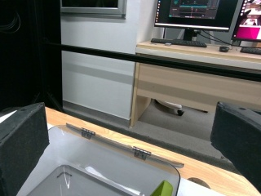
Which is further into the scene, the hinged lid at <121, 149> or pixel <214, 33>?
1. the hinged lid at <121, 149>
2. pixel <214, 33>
2
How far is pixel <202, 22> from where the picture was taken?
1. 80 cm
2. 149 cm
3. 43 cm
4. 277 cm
2
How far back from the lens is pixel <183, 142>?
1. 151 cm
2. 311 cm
1
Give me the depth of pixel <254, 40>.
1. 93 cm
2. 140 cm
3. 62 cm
2
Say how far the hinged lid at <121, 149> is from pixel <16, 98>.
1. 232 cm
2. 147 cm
2
